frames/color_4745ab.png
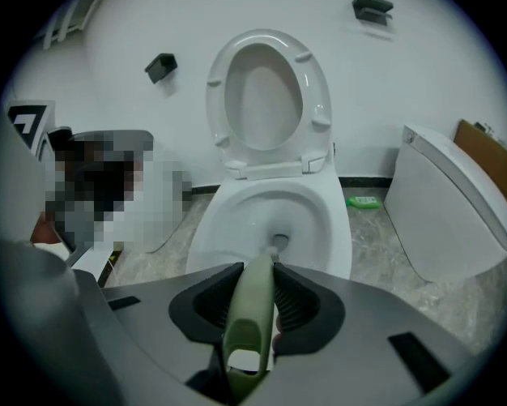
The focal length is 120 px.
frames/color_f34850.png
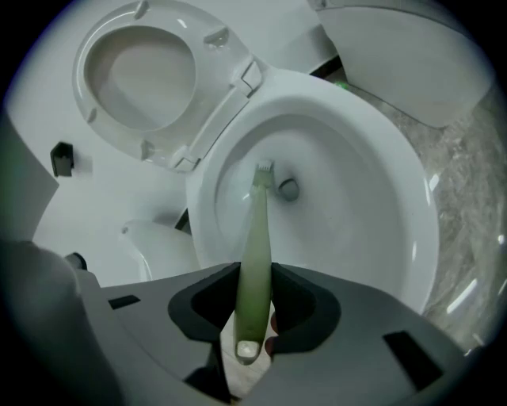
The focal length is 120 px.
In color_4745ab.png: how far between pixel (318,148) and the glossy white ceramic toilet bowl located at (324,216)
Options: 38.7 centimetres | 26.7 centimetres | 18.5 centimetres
18.5 centimetres
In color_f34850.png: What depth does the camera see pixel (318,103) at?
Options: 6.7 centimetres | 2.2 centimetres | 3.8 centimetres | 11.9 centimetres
11.9 centimetres
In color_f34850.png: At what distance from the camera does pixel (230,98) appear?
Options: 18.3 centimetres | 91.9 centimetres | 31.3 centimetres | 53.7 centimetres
18.3 centimetres
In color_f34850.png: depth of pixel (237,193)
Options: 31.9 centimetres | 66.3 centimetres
31.9 centimetres
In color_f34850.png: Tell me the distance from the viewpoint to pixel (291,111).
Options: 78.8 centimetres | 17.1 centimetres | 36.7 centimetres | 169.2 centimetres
17.1 centimetres
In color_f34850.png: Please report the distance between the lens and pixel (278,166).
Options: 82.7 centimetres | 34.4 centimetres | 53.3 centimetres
34.4 centimetres
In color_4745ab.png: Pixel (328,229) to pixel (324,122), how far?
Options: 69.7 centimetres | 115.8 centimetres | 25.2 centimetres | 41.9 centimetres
25.2 centimetres
